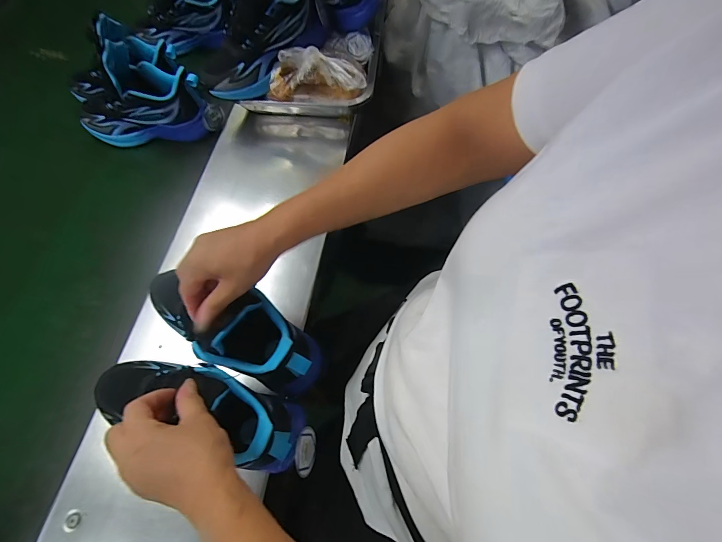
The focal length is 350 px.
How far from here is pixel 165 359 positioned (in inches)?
17.98

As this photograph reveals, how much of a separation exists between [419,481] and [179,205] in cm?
59.0

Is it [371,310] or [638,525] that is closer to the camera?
[638,525]

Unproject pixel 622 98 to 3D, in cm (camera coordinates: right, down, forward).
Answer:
(12.5, -8.2, 16.6)

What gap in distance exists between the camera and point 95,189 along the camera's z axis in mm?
613

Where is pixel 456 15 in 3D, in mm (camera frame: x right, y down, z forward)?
(223, -595, 806)

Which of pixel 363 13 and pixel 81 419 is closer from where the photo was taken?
pixel 81 419

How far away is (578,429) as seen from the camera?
14.2cm

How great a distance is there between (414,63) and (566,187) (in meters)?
0.819

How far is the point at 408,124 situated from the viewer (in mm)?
299

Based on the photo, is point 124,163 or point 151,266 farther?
point 124,163

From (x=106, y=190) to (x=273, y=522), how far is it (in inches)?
24.84

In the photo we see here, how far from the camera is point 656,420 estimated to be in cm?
12.1

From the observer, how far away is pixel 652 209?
140 millimetres

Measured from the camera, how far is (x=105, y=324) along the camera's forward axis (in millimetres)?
515

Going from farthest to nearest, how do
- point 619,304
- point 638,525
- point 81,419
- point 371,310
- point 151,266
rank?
point 371,310 > point 151,266 > point 81,419 > point 619,304 > point 638,525

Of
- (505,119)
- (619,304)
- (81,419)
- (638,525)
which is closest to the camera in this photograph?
(638,525)

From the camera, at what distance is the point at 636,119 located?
15.7 cm

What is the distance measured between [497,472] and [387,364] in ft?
0.479

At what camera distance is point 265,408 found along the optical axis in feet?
1.137

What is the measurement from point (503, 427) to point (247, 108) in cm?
64.3

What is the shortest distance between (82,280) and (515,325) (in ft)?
2.101

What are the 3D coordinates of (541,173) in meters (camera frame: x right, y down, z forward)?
(0.098, -0.053, 0.189)
